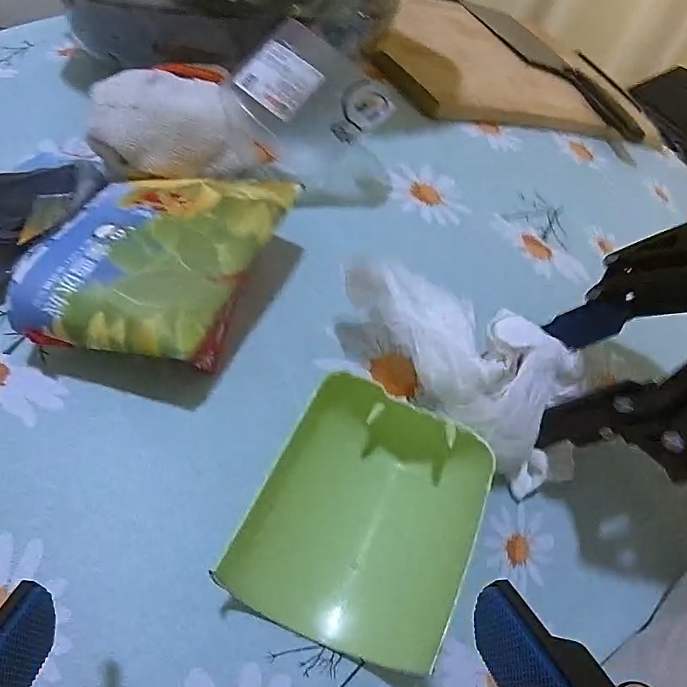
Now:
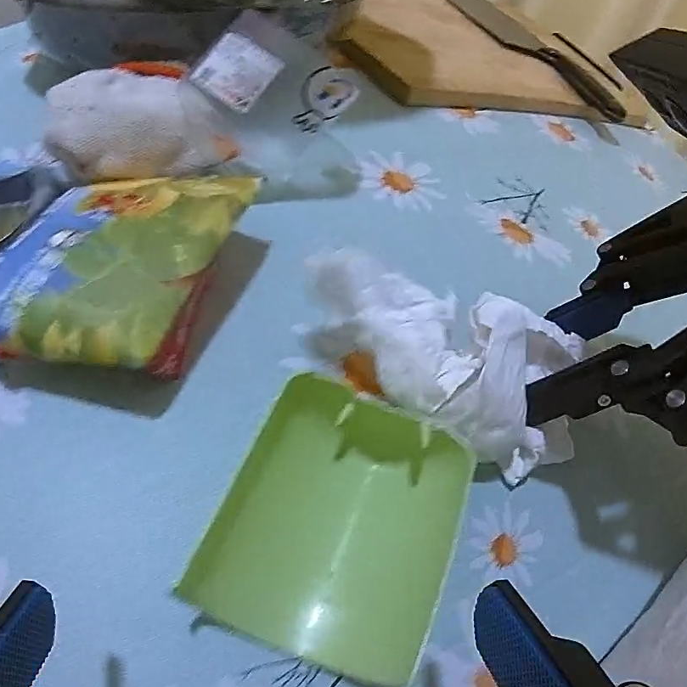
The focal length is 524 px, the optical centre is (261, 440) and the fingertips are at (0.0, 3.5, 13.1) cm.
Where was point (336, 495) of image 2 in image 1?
[362, 491]
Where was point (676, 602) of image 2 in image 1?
[678, 610]
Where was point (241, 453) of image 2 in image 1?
[279, 445]
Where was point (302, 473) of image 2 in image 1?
[331, 468]
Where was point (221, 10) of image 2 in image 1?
[260, 18]
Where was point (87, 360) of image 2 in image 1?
[130, 350]
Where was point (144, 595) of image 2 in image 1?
[177, 580]
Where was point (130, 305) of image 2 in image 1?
[173, 300]
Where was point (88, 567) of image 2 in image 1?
[123, 551]
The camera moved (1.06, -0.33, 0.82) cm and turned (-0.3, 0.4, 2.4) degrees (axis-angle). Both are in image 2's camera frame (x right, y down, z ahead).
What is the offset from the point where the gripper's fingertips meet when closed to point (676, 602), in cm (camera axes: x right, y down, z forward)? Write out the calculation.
Same point in image 1: (678, 610)
Lens distortion: too large to triangulate
Depth ≈ 17.9 cm
Right of the camera ≈ 19.4 cm
Down from the camera ≈ 7.6 cm
Offset = (right, down, depth) - fingertips = (19.4, 7.6, 17.9) - (0.0, 3.5, 13.1) = (19.4, 4.1, 4.8) cm
Would the fingertips close on that exact spot? no
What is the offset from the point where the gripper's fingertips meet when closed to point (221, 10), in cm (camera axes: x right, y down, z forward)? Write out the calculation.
Same point in image 1: (260, 18)
Lens distortion: too large to triangulate
Depth ≈ 20.3 cm
Right of the camera ≈ -2.1 cm
Down from the camera ≈ -22.3 cm
Offset = (right, down, depth) - fingertips = (-2.1, -22.3, 20.3) - (0.0, 3.5, 13.1) = (-2.1, -25.8, 7.2) cm
Would the fingertips close on that exact spot? no
